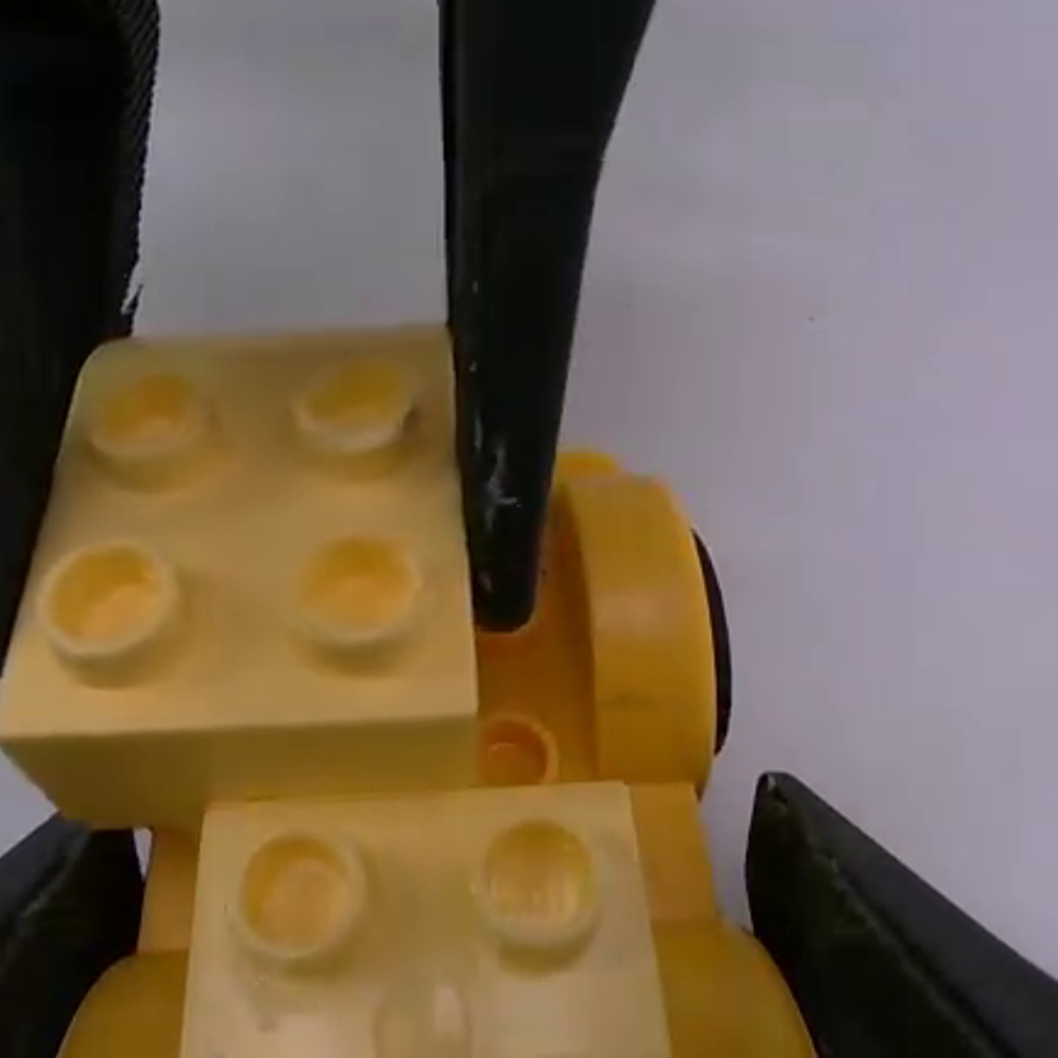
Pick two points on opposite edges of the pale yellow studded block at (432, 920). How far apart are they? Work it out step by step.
Physical span ≈ 3.1 cm
Edges: (193, 920), (649, 920)
Span in the image = 649 − 193 = 456 px
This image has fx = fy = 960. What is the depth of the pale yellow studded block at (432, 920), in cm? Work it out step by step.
Distance from the camera = focal length × physical span / span in the image = 960 × 3.1 / 456 = 6.5 cm
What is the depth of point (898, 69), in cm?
20.9
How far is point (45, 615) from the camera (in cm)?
6.5
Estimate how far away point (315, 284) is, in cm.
16.9
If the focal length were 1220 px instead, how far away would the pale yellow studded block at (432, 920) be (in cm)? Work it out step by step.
Distance from the camera = focal length × physical span / span in the image = 1220 × 3.1 / 456 = 8.3 cm
